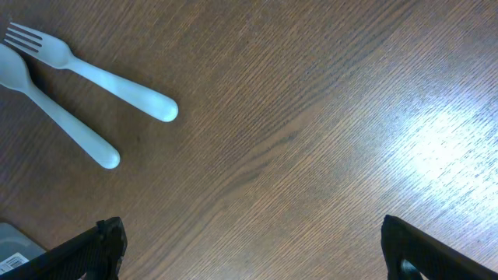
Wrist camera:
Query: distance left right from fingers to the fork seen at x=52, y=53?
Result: 17.4 cm left
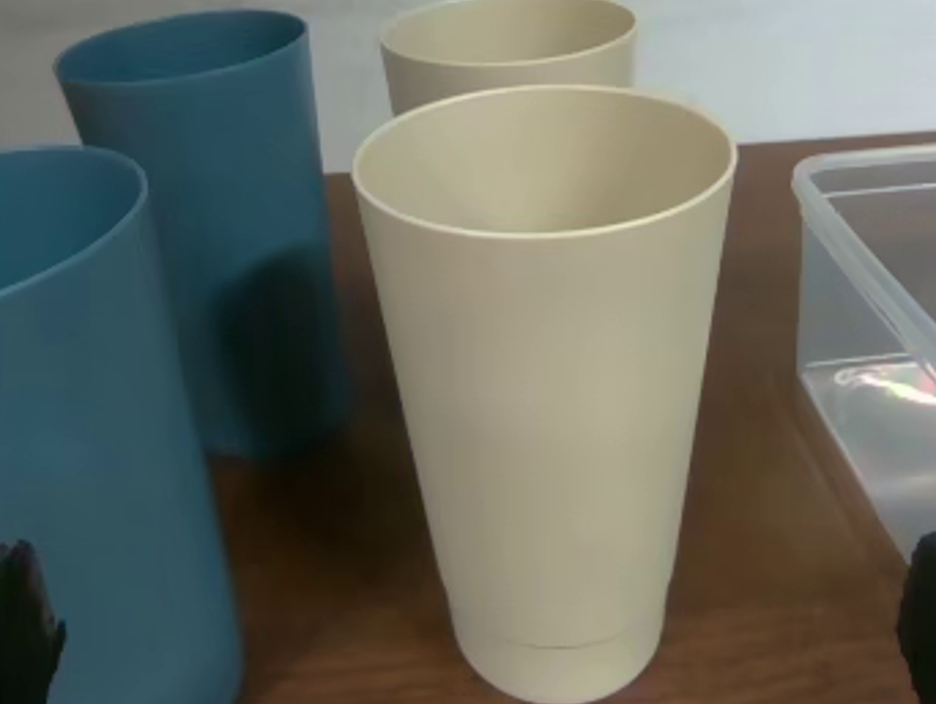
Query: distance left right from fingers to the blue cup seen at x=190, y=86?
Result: 9.4 cm left
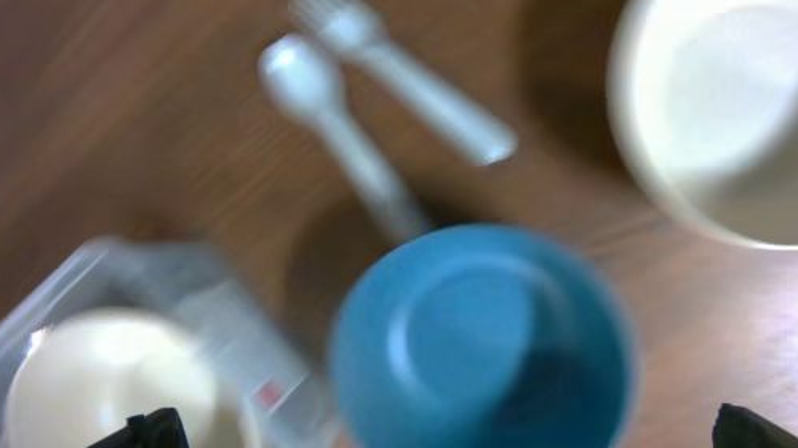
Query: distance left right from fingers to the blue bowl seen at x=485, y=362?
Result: 3.1 cm right
